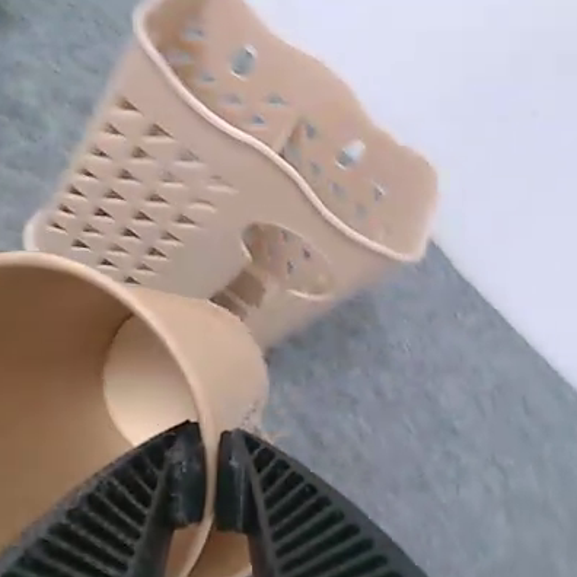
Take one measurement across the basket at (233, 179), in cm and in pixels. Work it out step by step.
Real span ≈ 13.9 cm
Edge pixels: (102, 103), (413, 260)
Span in pixels = √((413 - 102)² + (260 - 103)²) = 348 px
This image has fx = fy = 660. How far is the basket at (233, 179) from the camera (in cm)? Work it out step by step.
Depth = focal length × real span / span in pixels = 660 × 13.9 / 348 = 26.4 cm
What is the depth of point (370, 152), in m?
0.31
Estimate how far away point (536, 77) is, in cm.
45.9
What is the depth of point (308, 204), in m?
0.26
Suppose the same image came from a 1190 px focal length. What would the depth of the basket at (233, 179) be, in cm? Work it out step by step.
Depth = focal length × real span / span in pixels = 1190 × 13.9 / 348 = 47.5 cm
